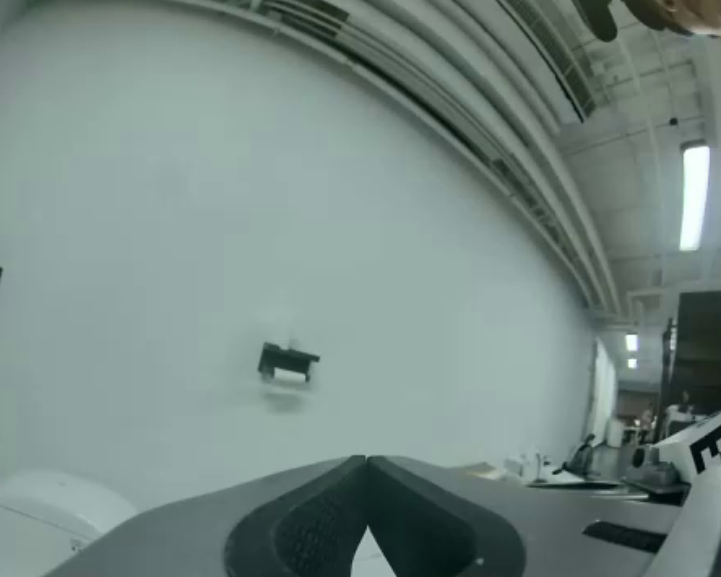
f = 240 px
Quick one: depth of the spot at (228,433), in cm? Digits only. 63.6
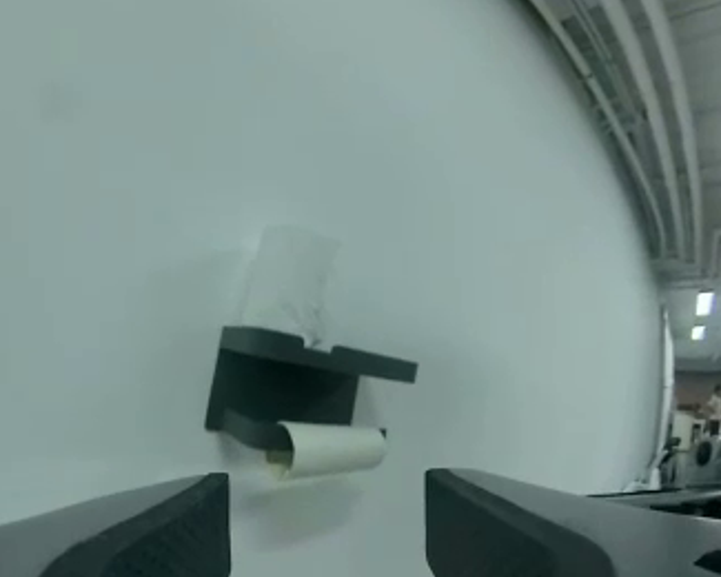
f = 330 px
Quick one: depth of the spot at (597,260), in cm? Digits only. 116.1
